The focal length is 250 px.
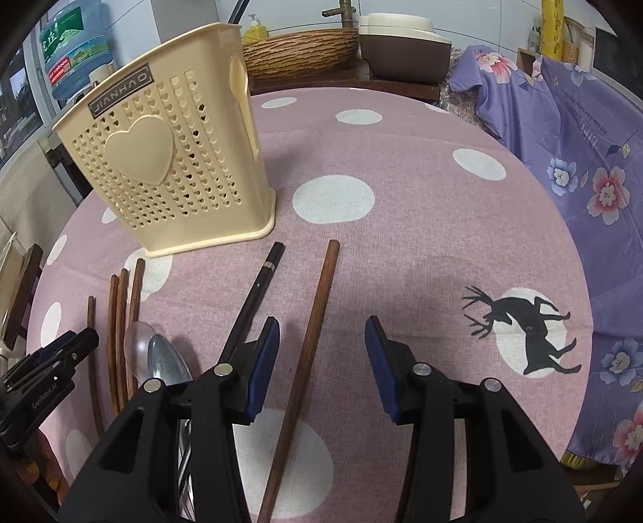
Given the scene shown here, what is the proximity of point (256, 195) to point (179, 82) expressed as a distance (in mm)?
96

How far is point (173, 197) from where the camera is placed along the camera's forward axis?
147mm

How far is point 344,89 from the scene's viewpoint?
43.3 centimetres

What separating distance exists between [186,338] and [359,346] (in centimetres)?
11.3

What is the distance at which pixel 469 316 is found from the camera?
0.13m

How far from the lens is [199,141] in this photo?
0.389 ft

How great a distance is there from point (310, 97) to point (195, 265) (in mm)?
405

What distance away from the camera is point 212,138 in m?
0.12

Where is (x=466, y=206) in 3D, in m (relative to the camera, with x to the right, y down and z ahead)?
(0.128, -0.047, 0.190)

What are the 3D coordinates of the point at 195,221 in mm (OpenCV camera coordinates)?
(-97, -29, 169)

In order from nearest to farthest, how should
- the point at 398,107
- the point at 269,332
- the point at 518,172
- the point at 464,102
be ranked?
the point at 269,332
the point at 518,172
the point at 398,107
the point at 464,102

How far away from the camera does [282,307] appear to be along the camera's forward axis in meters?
0.15

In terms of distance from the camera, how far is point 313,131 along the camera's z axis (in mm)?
300

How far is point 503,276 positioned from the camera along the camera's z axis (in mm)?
145

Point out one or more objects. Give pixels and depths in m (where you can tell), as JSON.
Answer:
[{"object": "woven basket", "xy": [302, 52], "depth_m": 0.468}, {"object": "purple floral cloth", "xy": [583, 161]}, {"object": "black chopstick", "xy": [257, 298], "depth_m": 0.152}]

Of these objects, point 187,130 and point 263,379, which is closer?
point 263,379

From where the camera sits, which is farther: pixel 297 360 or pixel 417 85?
pixel 417 85

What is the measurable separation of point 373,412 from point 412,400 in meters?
0.06
